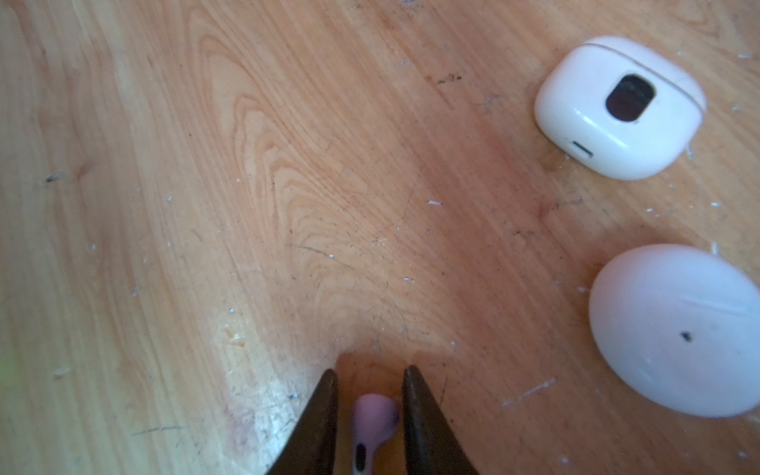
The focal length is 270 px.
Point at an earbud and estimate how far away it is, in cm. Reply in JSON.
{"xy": [376, 409], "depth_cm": 9.2}
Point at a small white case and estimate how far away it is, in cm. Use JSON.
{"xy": [621, 106], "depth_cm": 9.6}
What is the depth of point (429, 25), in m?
0.137
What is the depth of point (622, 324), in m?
0.085
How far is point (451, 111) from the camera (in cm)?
12.5
